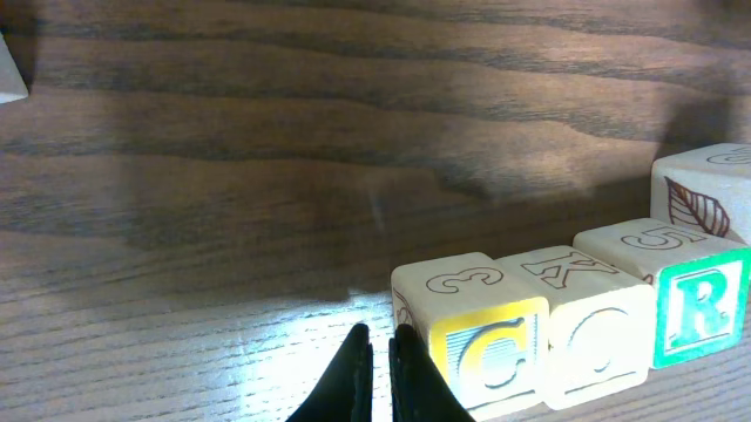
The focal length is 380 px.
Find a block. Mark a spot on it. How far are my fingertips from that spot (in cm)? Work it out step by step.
Where the fingertips would meet: at (374, 346), depth ≈ 9.5 cm
Block: at (601, 299), depth ≈ 9.0 cm
Ahead = object depth - fingertip depth = 9.0 - 9.5 = -0.5 cm
Right of the fingertips ≈ 5.4 cm
Down from the fingertips ≈ -1.3 cm
Straight-line distance = √(ahead² + right² + down²) = √((-0.5)² + 5.4² + (-1.3)²) = 5.6 cm
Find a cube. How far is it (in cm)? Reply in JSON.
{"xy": [475, 314], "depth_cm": 8.2}
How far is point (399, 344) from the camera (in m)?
0.08
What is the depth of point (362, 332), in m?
0.09
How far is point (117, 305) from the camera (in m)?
0.09
